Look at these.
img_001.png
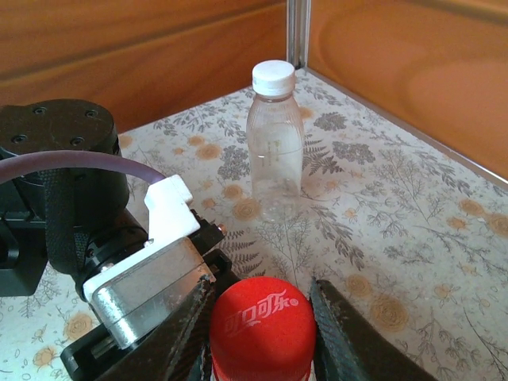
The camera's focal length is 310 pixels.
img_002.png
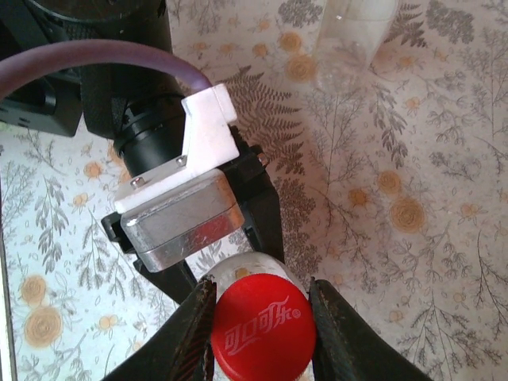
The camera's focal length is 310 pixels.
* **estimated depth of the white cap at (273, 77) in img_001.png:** 28 cm
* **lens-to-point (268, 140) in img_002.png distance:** 36 cm
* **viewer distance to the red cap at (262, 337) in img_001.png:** 8 cm
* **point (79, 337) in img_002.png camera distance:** 32 cm
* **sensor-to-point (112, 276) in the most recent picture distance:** 33 cm
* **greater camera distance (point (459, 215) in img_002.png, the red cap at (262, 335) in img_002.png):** point (459, 215) in img_002.png
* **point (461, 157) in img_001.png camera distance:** 48 cm
